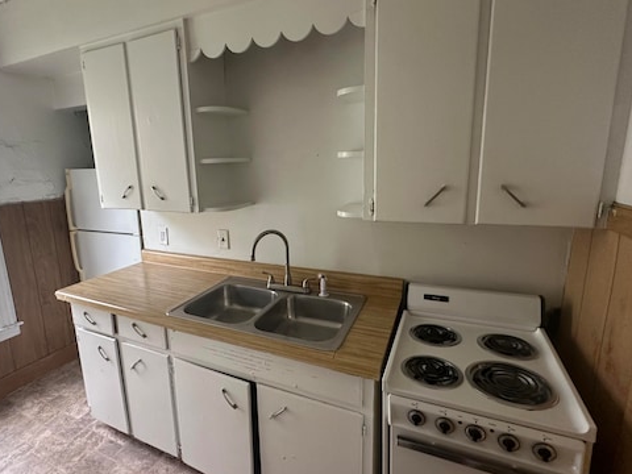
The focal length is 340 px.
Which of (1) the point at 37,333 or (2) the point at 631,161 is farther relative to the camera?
(1) the point at 37,333

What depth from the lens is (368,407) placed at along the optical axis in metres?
1.20

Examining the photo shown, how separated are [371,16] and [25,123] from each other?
2462mm

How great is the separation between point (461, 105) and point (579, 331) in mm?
924

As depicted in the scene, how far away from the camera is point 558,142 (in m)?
1.13

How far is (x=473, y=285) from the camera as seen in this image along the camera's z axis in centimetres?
160

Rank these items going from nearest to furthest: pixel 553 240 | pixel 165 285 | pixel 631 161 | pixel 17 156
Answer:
1. pixel 631 161
2. pixel 553 240
3. pixel 165 285
4. pixel 17 156

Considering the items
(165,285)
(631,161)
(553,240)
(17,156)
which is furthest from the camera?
(17,156)

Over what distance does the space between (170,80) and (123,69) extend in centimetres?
31

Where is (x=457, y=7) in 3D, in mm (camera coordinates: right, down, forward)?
(432, -722, 1111)

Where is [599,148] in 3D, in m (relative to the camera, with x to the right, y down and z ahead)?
(0.83, -0.26, 1.11)

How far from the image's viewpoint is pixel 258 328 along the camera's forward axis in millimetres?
1453

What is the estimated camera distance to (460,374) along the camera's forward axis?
1.19 metres

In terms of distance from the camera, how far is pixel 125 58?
1561 millimetres

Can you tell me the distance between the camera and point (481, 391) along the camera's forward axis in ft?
3.64

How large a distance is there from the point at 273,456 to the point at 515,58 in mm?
1672

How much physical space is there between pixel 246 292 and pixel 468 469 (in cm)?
119

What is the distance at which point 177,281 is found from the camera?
1880 mm

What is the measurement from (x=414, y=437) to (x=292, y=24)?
60.3 inches

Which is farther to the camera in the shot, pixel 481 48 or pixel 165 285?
pixel 165 285

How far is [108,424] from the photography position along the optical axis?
6.08 ft

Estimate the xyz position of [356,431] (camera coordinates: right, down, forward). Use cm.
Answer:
(13, 68, 123)

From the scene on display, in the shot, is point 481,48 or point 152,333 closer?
point 481,48
